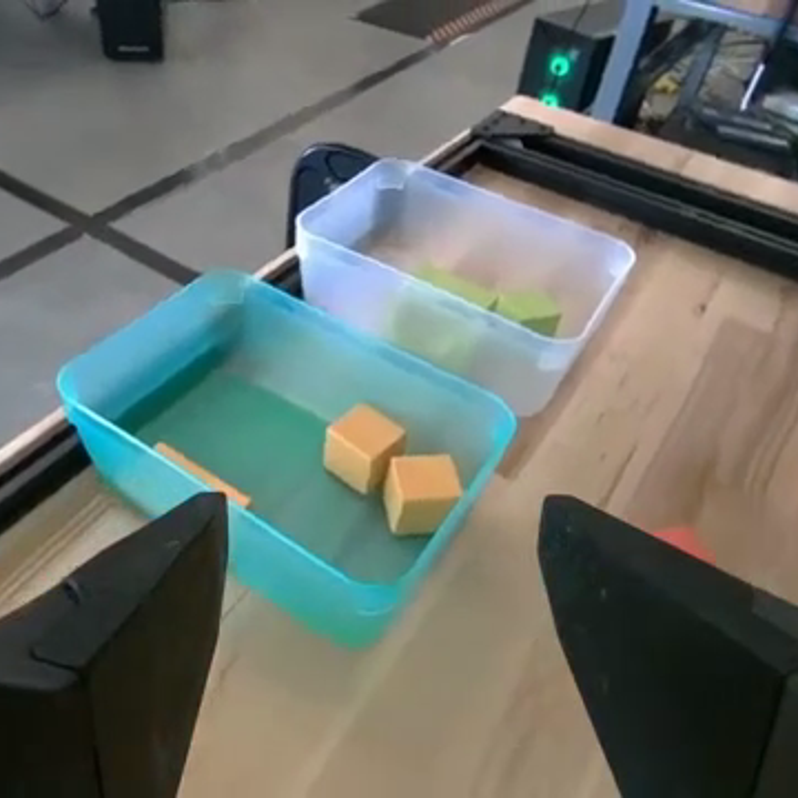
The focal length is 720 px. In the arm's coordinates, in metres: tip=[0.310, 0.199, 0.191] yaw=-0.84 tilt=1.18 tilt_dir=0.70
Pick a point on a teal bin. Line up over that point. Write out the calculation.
Teal bin: pixel (224, 377)
Where the gripper would land: below the image
Gap right in the image ~ -0.062 m
Gap up in the image ~ 0.260 m
Image right, in the arm's axes = (cos(yaw), sin(yaw)) = (cos(-0.84), sin(-0.84)) = (0.667, -0.745)
Image up, in the arm's axes = (-sin(yaw), cos(yaw)) = (0.745, 0.667)
Move = gap right * image right + gap up * image up = -0.062 * (0.667, -0.745) + 0.260 * (0.745, 0.667) = (0.152, 0.220) m
Goal = tip + move = (0.310, 0.199) + (0.152, 0.220) = (0.462, 0.419) m
Distance to move = sqrt(0.152**2 + 0.220**2) = 0.267 m
Lined up to begin with (within 0.02 m)? 0.267 >= 0.02, so no
